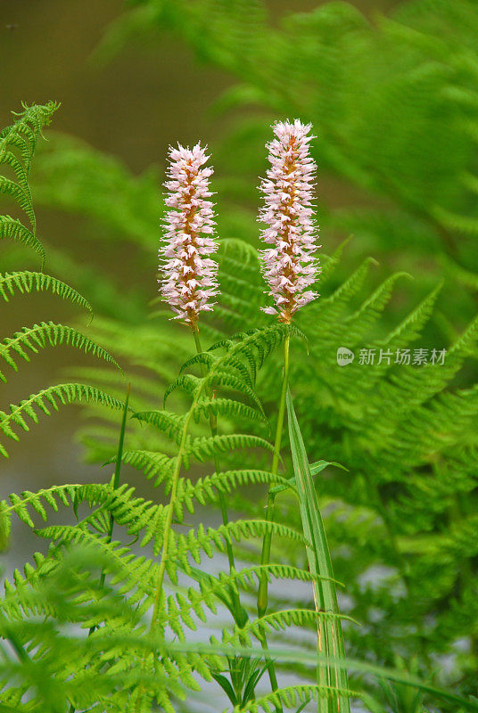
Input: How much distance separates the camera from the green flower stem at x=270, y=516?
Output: Roughly 36 centimeters from the viewpoint.
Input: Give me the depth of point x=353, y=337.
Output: 51 centimeters, roughly.
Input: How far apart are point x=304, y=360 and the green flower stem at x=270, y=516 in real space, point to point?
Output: They're about 17 centimeters apart.
